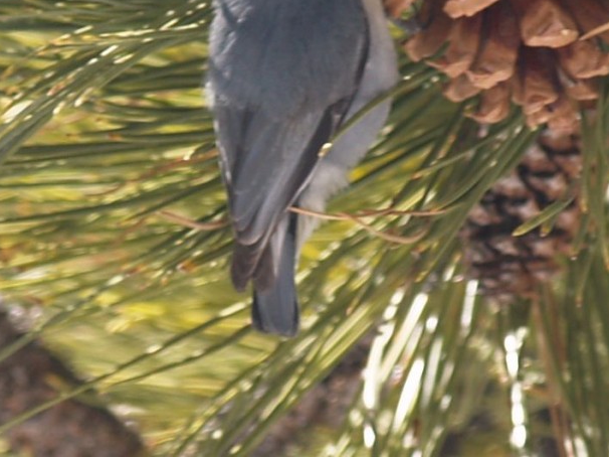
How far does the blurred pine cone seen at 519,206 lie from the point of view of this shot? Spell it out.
forty-two centimetres
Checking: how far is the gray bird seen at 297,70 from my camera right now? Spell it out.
forty-seven centimetres
